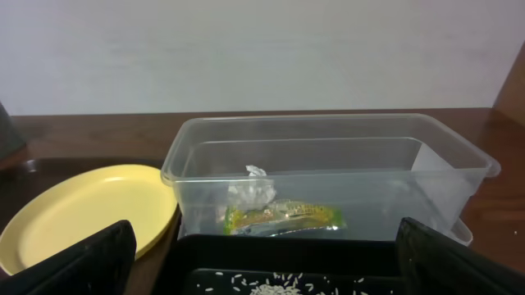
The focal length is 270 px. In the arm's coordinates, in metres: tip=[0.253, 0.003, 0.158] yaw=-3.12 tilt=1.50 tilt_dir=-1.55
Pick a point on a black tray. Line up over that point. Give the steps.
Black tray: at (354, 260)
Where the gripper would land: below the picture
Gap right in the picture ≈ 0.084 m
Gap up in the picture ≈ 0.102 m
Picture right, in the arm's axes = (cos(yaw), sin(yaw)) = (cos(-3.12), sin(-3.12)) = (-1.000, -0.022)
Picture up, in the arm's axes = (-sin(yaw), cos(yaw)) = (0.022, -1.000)
Move = gap right × picture right + gap up × picture up = 0.084 × (-1.000, -0.022) + 0.102 × (0.022, -1.000) = (-0.082, -0.104) m
Goal = tip + move = (0.253, 0.003) + (-0.082, -0.104) = (0.171, -0.101) m
Length of the move = √((-0.082)² + (-0.104)²) = 0.132 m
Lined up before moving (within 0.02 m)? 0.132 ≥ 0.02, so no
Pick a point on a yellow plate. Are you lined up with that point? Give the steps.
Yellow plate: at (113, 193)
Where the gripper would land: below the picture
Gap right in the picture ≈ -0.210 m
Gap up in the picture ≈ 0.223 m
Picture right, in the arm's axes = (cos(yaw), sin(yaw)) = (cos(-3.12), sin(-3.12)) = (-1.000, -0.022)
Picture up, in the arm's axes = (-sin(yaw), cos(yaw)) = (0.022, -1.000)
Move = gap right × picture right + gap up × picture up = -0.210 × (-1.000, -0.022) + 0.223 × (0.022, -1.000) = (0.215, -0.218) m
Goal = tip + move = (0.253, 0.003) + (0.215, -0.218) = (0.468, -0.215) m
Length of the move = √(0.215² + (-0.218)²) = 0.306 m
Lined up (within 0.02 m)? 0.306 ≥ 0.02, so no
